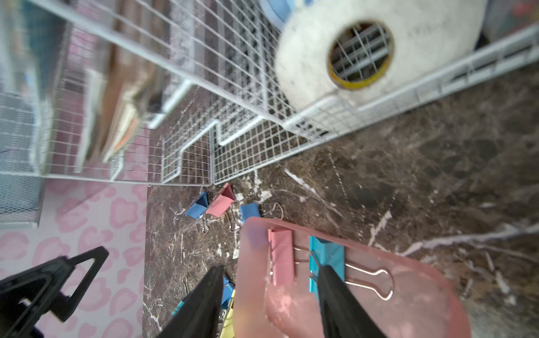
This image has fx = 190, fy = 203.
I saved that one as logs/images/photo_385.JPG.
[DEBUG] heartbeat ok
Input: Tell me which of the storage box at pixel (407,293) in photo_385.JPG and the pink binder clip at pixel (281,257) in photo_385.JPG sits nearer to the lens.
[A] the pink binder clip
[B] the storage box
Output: B
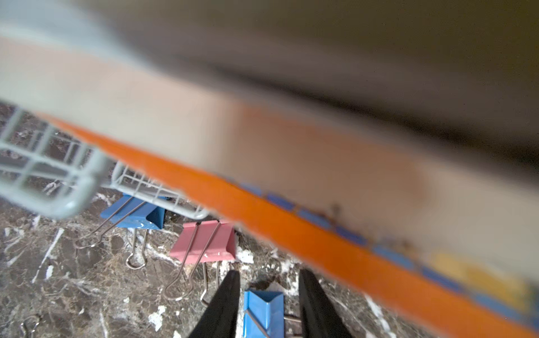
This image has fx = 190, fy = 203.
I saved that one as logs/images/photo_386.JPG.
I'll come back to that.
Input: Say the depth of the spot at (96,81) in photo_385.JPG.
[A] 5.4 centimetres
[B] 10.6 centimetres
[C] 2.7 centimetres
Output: B
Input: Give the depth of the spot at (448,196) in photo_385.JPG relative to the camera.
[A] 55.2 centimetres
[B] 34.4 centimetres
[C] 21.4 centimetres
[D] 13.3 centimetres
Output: D
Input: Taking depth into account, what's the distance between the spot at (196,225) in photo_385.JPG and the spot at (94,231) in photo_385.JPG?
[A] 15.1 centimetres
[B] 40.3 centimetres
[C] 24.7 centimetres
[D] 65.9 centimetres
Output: B
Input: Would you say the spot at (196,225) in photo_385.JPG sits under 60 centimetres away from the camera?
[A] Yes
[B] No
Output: A
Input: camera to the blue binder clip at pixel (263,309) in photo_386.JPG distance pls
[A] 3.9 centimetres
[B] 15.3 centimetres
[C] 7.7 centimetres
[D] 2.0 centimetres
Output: B
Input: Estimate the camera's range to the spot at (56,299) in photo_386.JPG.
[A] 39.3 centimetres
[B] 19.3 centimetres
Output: B
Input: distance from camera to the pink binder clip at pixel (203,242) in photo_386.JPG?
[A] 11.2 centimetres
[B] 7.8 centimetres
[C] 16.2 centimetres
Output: C
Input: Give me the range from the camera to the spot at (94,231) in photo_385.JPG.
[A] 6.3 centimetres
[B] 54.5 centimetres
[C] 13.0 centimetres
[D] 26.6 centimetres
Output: B
